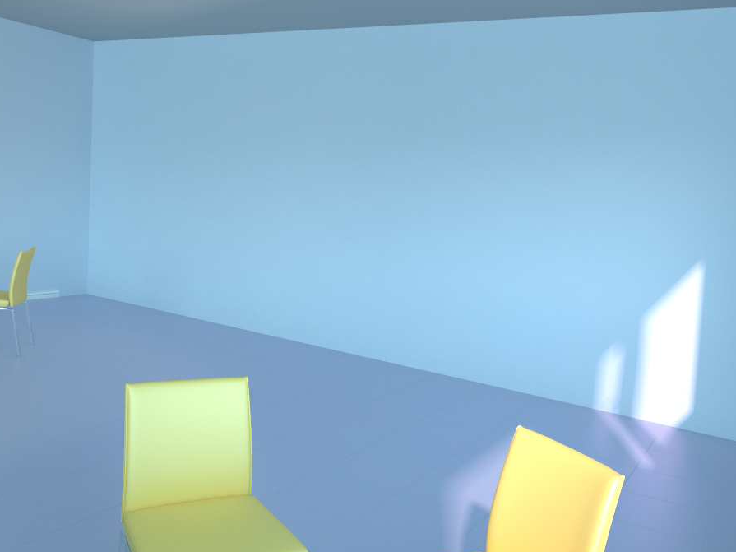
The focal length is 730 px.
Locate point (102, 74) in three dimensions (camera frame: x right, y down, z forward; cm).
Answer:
(-258, -196, 713)

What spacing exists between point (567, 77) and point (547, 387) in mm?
2042

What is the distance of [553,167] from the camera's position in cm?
480

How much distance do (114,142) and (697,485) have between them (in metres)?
5.89

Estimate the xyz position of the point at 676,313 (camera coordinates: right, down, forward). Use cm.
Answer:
(185, 22, 436)

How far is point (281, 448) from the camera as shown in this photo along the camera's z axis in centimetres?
351

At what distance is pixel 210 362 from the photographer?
5.06 meters

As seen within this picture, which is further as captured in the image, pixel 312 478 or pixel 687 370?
pixel 687 370

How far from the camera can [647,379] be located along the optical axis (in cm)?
442

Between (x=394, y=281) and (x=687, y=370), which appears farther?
(x=394, y=281)

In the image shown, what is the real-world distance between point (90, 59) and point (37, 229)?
175 centimetres

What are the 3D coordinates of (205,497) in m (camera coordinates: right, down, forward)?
(-0.46, 0.63, 2.06)

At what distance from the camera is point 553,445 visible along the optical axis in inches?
68.9

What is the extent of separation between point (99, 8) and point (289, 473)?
13.8 feet

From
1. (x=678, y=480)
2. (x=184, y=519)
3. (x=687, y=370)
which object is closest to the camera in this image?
(x=184, y=519)

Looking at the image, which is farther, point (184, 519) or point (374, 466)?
point (374, 466)

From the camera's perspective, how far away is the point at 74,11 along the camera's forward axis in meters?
5.85

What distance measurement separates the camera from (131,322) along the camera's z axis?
244 inches

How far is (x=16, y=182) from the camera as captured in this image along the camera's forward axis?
6.65 metres

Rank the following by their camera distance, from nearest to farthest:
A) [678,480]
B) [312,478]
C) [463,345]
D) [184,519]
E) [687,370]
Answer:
[184,519], [312,478], [678,480], [687,370], [463,345]

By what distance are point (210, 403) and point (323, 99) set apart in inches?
161

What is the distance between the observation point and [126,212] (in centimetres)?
705

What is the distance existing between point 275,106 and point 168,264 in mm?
1852
